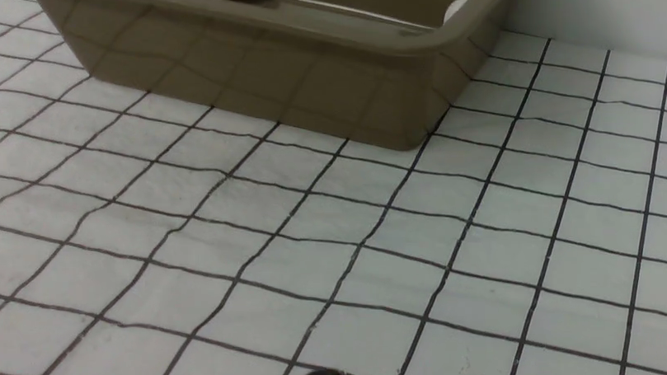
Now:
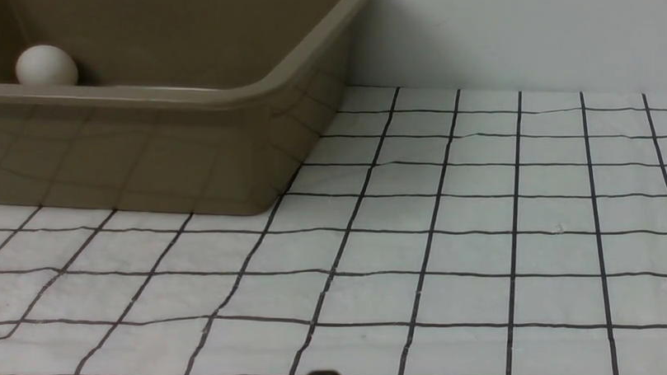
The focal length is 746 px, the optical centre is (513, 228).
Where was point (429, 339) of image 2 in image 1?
[552, 305]
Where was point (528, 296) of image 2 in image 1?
[651, 281]
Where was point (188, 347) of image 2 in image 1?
[336, 270]
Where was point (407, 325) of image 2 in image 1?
[534, 288]
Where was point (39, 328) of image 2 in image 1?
[207, 226]
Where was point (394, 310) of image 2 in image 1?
[523, 270]
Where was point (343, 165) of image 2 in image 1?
[488, 113]
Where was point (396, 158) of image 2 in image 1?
[539, 114]
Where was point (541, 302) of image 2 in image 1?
[664, 290]
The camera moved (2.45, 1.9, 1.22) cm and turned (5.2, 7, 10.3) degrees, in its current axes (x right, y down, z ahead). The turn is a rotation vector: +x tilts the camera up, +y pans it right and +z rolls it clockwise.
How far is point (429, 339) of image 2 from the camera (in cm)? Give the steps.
Match in image 1: (552, 305)
Lens distortion: small
With the camera's turn undone = (552, 305) rotated by (-5.2, -7, -10.3) degrees = (481, 374)
Disparity in x = 481 − 429 = 52 px
Pixels from centre = 481 − 513 = -32 px
Depth = (focal length × move right − pixels from centre × move ahead) / disparity = (746 × 2.45 − (-32) × 1.22) / 52 = (1827.7 − (-39.04)) / 52 = 1866.74 / 52 = 35.9 cm
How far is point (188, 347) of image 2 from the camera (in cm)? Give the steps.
Match in image 1: (336, 270)
Lens distortion: small
With the camera's turn undone = (336, 270) rotated by (-5.2, -7, -10.3) degrees = (251, 382)
Disparity in x = 251 − 188 = 63 px
Pixels from centre = 251 − 513 = -262 px
Depth = (focal length × move right − pixels from centre × move ahead) / disparity = (746 × 2.45 − (-262) × 1.22) / 63 = (1827.7 − (-319.64)) / 63 = 2147.34 / 63 = 34.1 cm
